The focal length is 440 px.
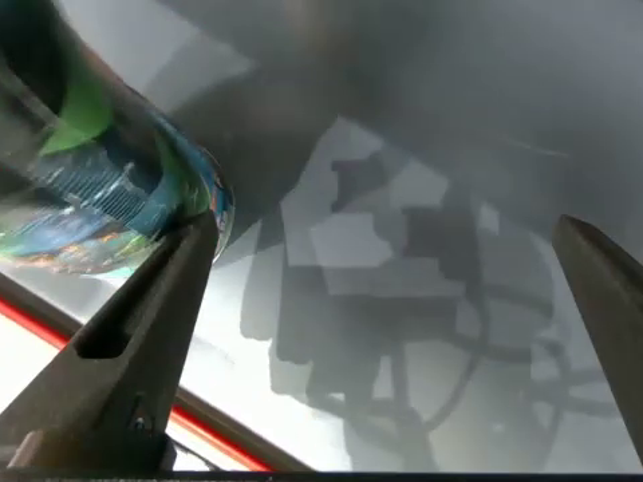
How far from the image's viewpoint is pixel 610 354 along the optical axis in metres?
0.090

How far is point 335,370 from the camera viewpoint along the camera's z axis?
0.648 ft

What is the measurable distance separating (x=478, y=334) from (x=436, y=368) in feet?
0.086

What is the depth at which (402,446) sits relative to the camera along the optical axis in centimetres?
19.2

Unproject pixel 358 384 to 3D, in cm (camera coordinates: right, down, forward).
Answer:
(1.7, 6.5, 19.6)

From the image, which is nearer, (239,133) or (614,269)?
(614,269)

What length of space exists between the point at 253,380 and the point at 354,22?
0.186 meters

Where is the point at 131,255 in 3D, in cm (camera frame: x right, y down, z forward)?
(-4.8, 0.4, 11.6)

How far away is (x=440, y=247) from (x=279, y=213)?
79 mm

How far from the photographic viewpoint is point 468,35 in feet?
0.746

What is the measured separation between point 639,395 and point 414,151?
157mm

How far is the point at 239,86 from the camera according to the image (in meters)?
0.222

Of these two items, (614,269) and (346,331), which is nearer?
(614,269)

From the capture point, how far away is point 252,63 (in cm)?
22.4

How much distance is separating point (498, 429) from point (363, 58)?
0.193 meters

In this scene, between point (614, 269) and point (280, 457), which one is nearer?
point (614, 269)

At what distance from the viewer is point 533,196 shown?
8.38 inches

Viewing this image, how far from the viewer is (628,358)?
0.083 metres

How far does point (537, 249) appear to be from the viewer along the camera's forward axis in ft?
0.682

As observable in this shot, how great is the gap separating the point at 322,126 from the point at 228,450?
0.154 metres

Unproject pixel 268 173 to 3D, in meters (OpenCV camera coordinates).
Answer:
(-0.025, -0.033, 0.214)
